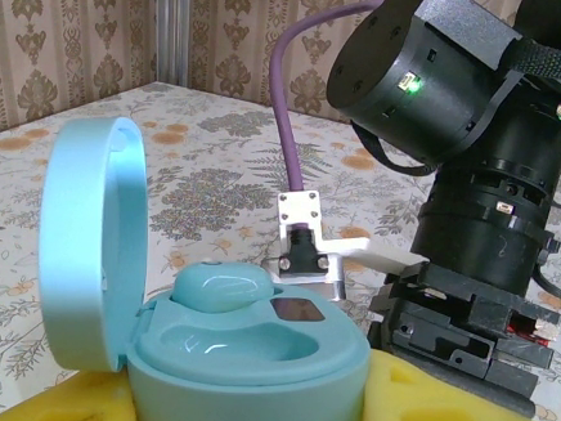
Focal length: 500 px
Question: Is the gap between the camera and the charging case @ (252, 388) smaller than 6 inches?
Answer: yes

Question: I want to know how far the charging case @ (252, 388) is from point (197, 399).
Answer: 0.3 inches

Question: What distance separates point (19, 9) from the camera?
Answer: 23.0 inches

